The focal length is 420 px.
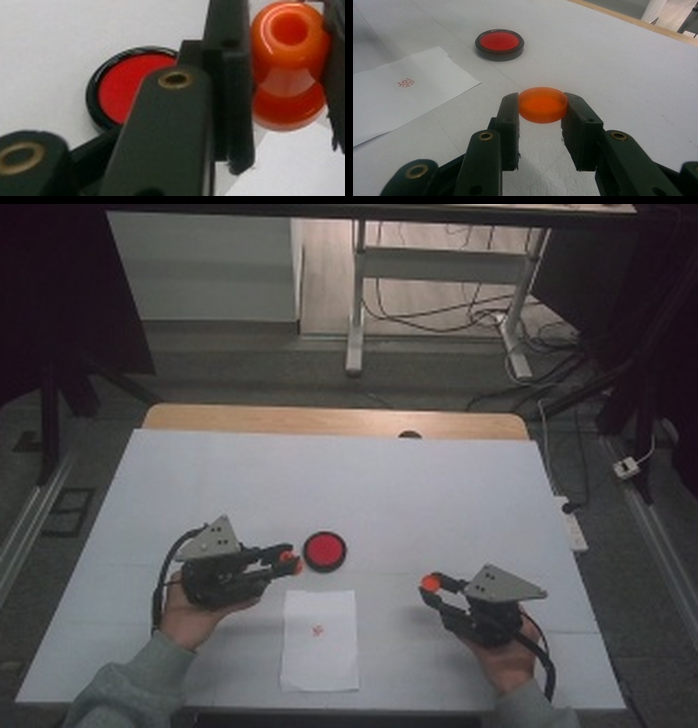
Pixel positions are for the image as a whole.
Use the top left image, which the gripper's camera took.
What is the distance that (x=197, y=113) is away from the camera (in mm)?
66

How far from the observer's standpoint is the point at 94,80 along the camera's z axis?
0.247 m

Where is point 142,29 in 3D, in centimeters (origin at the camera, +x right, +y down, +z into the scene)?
(-2.0, -4.8, 29.3)

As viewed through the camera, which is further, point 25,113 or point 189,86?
point 25,113

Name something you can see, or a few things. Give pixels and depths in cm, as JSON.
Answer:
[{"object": "orange stamp", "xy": [288, 63], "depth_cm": 9.2}]

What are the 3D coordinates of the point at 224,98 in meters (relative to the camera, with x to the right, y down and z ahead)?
(0.010, 0.000, 0.078)

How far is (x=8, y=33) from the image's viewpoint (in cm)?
29.0

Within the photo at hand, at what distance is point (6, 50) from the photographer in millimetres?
280

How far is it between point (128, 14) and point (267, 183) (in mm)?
158

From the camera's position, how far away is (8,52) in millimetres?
279

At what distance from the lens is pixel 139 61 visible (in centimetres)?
25.8

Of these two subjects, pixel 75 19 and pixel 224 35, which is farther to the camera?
pixel 75 19

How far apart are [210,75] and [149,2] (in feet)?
0.806

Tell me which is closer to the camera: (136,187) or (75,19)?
(136,187)

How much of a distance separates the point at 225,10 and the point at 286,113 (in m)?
0.030

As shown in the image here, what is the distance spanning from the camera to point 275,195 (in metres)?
0.214

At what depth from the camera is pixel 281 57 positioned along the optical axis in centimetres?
9.2

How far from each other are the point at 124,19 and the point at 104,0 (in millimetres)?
26
